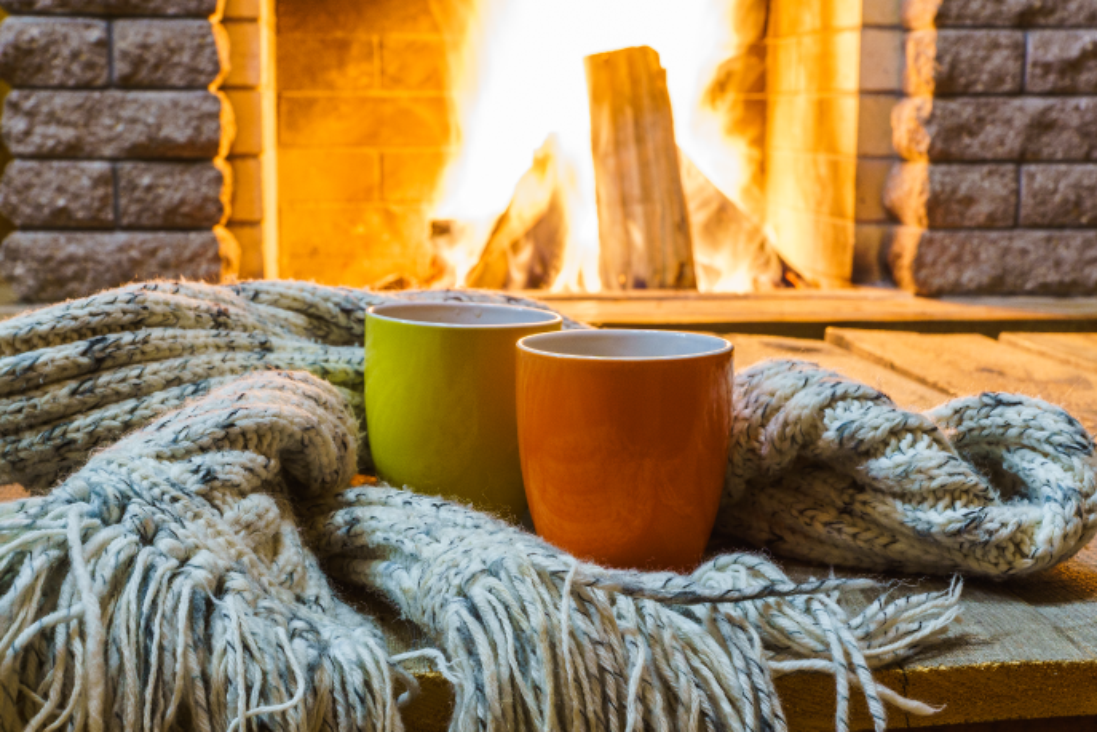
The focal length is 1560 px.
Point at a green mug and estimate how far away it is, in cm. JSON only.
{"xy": [449, 398], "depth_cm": 67.2}
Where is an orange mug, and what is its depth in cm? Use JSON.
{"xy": [623, 443], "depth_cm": 61.2}
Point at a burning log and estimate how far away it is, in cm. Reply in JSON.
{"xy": [637, 175], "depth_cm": 197.7}
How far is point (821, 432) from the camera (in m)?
0.646
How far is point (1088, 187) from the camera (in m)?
1.876
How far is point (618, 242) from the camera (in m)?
2.004
